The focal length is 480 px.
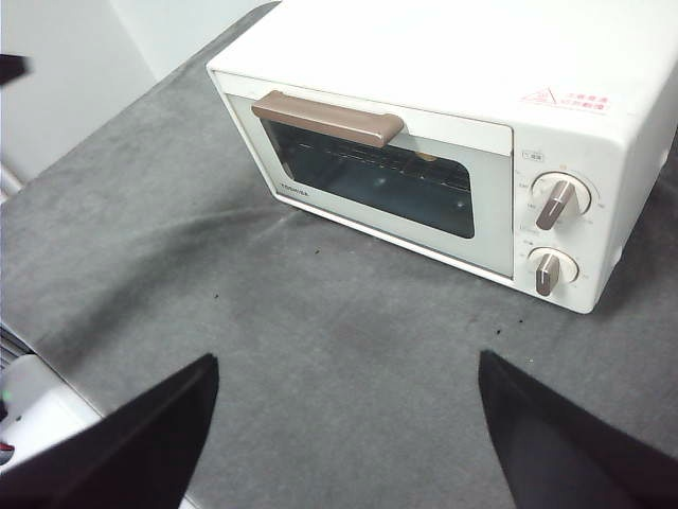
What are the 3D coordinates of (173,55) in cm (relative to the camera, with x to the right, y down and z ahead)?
(-49.0, -55.5, 135.0)

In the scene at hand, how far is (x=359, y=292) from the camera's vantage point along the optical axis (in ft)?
1.596

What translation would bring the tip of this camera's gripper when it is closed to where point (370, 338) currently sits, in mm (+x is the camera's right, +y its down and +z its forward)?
(20, 51, 326)

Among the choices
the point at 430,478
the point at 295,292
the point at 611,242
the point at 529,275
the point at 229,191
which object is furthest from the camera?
the point at 229,191

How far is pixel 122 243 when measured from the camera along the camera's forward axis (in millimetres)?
630

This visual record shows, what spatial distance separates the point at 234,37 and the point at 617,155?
0.863 meters

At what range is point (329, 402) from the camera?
42.0 cm

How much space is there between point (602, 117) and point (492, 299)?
21.1cm

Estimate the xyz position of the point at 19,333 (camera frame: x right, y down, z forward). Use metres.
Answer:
(-0.390, 0.096, 0.570)

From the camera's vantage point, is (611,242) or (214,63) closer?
(611,242)

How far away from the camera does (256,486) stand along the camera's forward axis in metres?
0.391

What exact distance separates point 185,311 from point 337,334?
0.597 feet

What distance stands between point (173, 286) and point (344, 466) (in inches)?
11.63

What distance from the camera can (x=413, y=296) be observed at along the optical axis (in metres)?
0.466

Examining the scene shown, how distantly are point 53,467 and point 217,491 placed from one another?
0.367m

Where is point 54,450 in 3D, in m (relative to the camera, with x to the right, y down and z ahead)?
(-0.048, 0.032, 0.078)

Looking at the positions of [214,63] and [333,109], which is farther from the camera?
[214,63]

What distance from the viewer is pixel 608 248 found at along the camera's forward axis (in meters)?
0.324

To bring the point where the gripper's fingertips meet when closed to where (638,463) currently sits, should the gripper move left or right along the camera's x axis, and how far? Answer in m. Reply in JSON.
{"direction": "right", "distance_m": 0.043}

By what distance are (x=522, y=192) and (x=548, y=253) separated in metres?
0.057

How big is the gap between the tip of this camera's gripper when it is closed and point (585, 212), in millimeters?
242

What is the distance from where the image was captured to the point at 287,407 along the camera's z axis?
426 mm

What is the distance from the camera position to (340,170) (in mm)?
500

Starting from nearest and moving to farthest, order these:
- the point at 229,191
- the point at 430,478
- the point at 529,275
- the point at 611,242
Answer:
the point at 611,242
the point at 430,478
the point at 529,275
the point at 229,191

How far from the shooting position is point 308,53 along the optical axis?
1.331ft

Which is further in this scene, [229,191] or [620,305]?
[229,191]

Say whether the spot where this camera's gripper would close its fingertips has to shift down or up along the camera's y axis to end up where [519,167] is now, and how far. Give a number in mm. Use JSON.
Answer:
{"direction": "up", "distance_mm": 85}
